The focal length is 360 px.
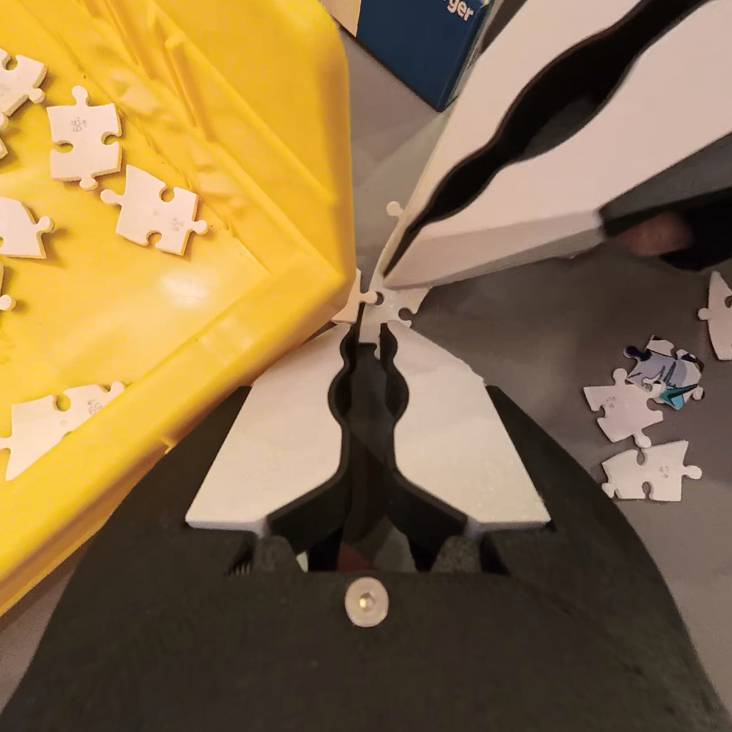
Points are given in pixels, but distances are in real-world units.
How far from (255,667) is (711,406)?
0.205 metres

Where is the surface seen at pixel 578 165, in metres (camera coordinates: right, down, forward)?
(0.047, -0.044, 0.076)

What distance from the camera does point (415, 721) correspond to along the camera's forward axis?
0.041m

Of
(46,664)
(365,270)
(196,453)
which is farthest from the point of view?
(365,270)

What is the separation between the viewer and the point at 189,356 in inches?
3.49

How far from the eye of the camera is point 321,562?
13.5 centimetres

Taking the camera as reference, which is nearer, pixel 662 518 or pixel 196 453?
pixel 196 453

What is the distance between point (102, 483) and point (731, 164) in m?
0.142

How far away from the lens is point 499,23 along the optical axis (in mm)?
87

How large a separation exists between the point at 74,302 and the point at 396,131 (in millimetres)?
149

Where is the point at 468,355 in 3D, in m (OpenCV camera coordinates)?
(0.044, -0.005, 0.150)

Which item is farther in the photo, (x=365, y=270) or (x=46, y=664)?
(x=365, y=270)

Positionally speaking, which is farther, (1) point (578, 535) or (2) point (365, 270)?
(2) point (365, 270)

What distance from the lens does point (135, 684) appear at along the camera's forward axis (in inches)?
1.71

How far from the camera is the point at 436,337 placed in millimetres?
149

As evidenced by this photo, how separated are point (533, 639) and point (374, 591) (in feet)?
0.069

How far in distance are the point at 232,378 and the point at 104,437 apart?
0.101ft

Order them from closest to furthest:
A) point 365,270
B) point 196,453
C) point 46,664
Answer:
point 46,664
point 196,453
point 365,270

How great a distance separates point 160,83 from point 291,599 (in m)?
0.124

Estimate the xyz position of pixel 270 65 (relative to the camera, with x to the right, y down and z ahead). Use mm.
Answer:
(-15, -48, 55)

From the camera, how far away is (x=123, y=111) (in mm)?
138

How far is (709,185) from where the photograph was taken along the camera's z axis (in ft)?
0.206

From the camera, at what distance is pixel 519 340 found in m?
0.153
